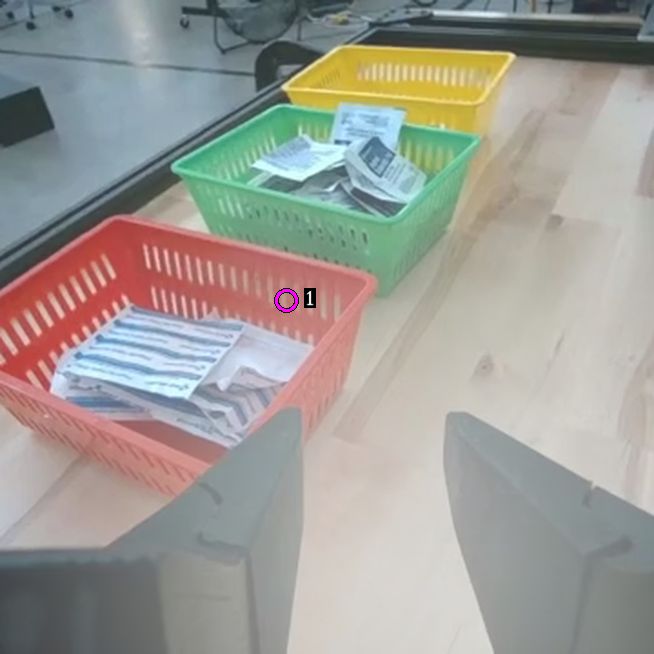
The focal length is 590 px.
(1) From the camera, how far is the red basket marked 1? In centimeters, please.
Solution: 27.7 cm
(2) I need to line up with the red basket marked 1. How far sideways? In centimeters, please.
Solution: left by 2.9 cm
